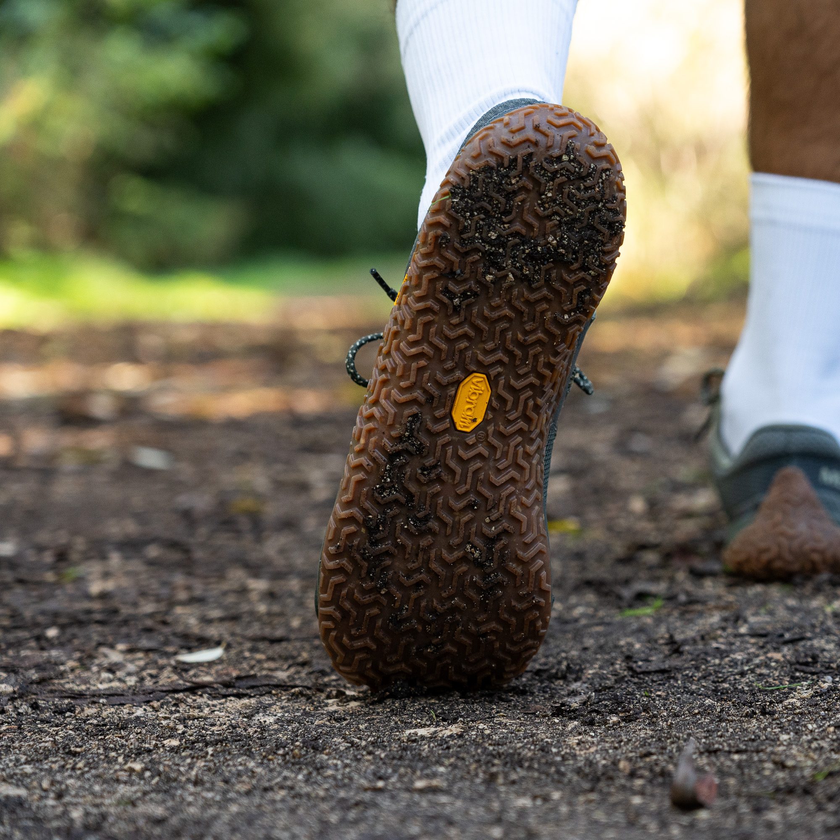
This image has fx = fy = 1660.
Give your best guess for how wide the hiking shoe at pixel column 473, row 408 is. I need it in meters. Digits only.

0.097

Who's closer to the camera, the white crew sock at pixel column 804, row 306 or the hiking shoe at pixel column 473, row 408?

hiking shoe

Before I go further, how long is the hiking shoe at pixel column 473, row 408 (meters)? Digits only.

0.273

